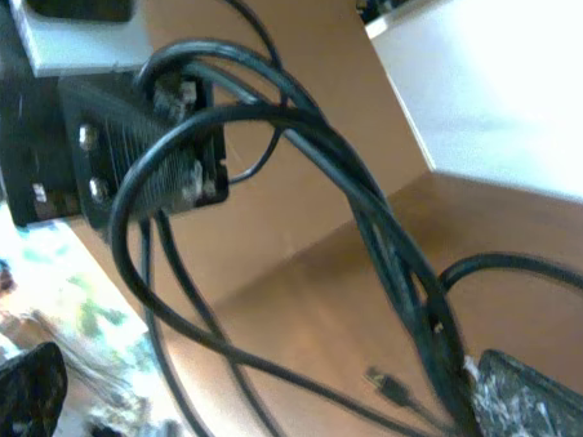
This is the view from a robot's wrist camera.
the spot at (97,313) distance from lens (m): 2.33
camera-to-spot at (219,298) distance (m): 1.02
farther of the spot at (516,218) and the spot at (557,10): spot at (516,218)
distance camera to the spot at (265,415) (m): 0.60
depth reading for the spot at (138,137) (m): 0.14
